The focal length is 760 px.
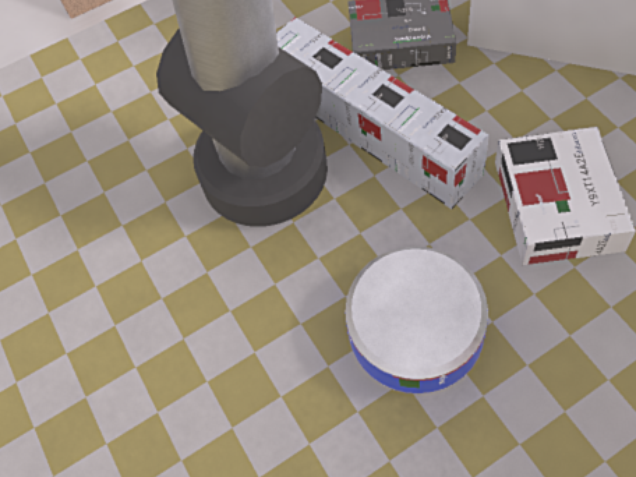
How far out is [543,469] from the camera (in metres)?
0.439

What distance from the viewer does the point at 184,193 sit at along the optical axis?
1.826 feet

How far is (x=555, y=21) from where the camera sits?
1.783 ft

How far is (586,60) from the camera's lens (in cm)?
56.7

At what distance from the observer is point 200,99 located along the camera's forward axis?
44.7 cm

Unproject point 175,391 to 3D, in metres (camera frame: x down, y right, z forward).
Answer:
(0.093, -0.088, 0.486)

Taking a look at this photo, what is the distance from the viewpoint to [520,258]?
1.645 ft

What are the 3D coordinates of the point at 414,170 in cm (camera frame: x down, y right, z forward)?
(-4.7, 6.7, 52.3)

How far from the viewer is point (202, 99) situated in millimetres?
446

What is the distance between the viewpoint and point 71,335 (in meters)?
0.512

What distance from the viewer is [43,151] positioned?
0.589m

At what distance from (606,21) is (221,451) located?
0.389 m

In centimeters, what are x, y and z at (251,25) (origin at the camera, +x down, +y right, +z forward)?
(-11.3, -3.5, 40.1)
